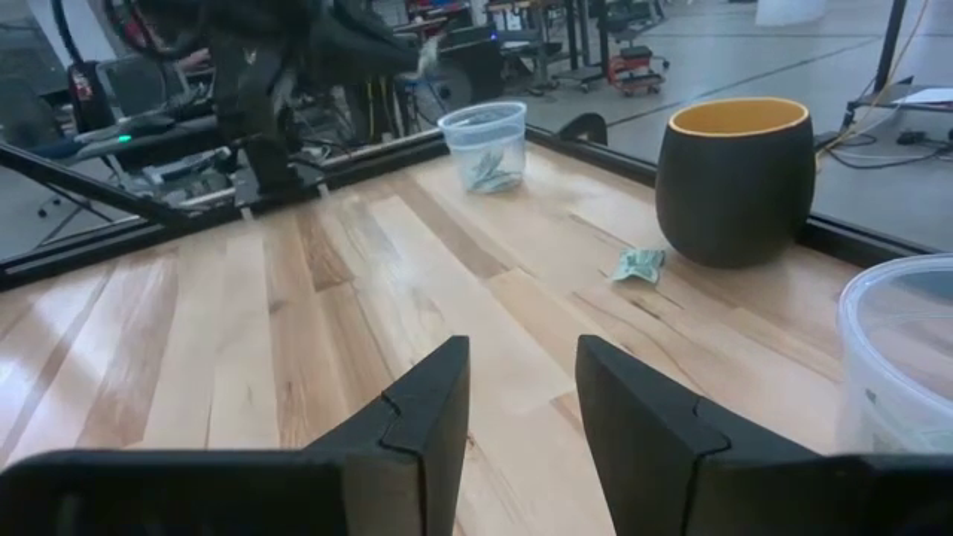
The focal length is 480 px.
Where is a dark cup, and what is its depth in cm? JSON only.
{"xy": [736, 161], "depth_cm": 30.7}
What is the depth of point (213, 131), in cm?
106.1
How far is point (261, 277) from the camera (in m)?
0.501
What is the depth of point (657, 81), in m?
3.727
